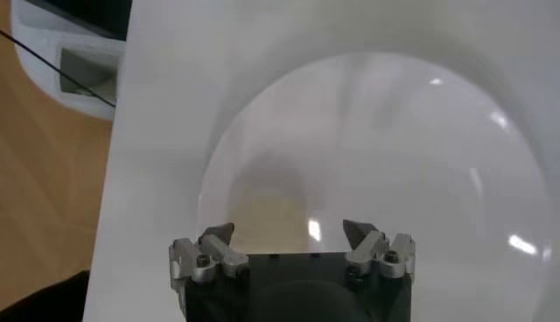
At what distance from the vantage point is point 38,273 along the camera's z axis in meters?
1.095

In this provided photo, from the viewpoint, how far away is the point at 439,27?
28.5 centimetres

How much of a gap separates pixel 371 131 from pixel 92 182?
112.6cm

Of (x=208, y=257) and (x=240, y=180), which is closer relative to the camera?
(x=208, y=257)

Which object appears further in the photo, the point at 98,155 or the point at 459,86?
the point at 98,155

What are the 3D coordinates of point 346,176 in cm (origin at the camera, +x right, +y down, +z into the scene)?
(6.2, 1.0, 28.1)

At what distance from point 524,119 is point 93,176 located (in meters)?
1.231

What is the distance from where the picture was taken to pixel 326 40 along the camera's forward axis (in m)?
0.288

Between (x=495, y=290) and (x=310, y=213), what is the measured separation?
7.55 inches

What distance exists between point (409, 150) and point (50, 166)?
4.192 ft

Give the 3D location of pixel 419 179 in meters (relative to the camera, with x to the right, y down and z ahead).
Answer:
(0.133, 0.013, 0.278)

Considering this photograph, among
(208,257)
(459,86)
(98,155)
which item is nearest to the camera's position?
(208,257)

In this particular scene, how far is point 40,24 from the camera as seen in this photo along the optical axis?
792mm

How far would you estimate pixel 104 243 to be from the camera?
29.7 centimetres

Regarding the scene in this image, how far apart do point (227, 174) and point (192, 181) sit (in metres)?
0.046

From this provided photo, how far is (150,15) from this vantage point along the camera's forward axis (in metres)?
0.294

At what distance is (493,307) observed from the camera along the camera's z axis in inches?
10.72

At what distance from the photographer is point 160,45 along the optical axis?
294 mm

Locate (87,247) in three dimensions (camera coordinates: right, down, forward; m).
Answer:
(-0.738, 0.306, 1.081)

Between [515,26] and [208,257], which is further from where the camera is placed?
[515,26]

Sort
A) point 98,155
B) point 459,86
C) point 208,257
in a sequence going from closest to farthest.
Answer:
1. point 208,257
2. point 459,86
3. point 98,155

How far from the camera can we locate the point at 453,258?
27.7 cm

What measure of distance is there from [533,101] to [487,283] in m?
0.185
